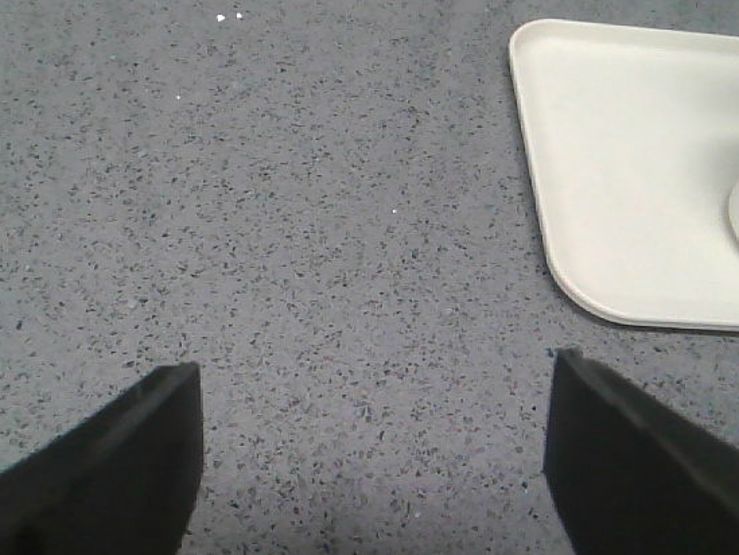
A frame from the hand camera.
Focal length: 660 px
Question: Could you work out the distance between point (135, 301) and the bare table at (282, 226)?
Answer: 7.3 cm

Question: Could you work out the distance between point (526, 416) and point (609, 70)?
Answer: 24.1 cm

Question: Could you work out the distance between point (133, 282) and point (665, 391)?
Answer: 23.1 cm

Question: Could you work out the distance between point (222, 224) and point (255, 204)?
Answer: 1.9 cm

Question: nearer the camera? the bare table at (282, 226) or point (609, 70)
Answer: The bare table at (282, 226)

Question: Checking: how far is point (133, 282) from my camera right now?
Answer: 28.6 cm

